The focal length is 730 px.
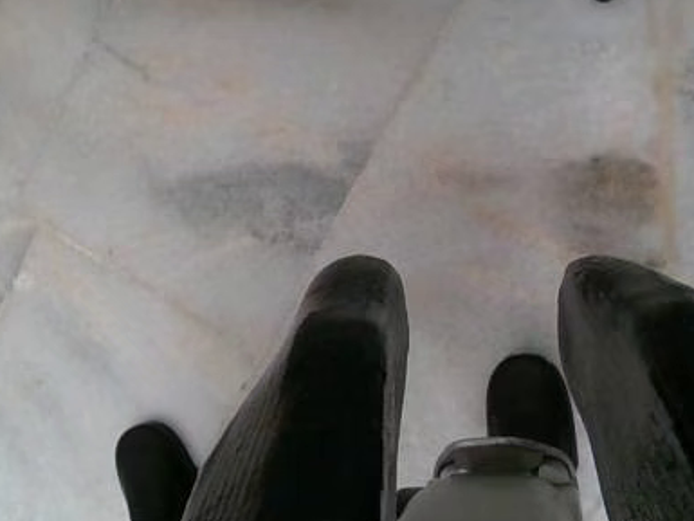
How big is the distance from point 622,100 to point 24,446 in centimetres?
65.5

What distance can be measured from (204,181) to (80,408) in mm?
250

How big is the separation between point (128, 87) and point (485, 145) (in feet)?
1.20

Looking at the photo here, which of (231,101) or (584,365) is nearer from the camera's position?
(584,365)

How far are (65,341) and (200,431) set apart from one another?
16.8cm

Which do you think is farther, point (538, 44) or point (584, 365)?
point (538, 44)

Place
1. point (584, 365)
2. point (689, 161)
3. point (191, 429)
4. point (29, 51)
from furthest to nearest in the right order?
point (29, 51) > point (191, 429) > point (689, 161) > point (584, 365)

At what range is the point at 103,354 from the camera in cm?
72.4

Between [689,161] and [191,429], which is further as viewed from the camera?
[191,429]

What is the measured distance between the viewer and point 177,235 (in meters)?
0.71

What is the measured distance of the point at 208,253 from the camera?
2.314 ft

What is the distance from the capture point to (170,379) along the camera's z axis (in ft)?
2.31

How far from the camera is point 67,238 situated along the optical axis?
2.450 feet

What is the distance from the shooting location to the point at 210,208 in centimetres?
71.0

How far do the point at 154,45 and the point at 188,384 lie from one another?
0.34 meters

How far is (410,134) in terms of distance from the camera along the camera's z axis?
26.21 inches

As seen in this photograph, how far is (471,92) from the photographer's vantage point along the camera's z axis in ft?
2.15

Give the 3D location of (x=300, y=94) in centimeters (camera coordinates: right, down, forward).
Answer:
(-4.4, -15.9, 69.7)

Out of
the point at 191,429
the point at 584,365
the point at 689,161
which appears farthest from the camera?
the point at 191,429

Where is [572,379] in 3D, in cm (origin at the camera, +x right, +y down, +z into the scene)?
(3.1, 1.6, 9.8)

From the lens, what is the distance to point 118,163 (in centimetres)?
74.1

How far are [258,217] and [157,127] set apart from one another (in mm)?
144

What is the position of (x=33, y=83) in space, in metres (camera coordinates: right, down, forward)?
(-0.328, -0.186, 0.778)
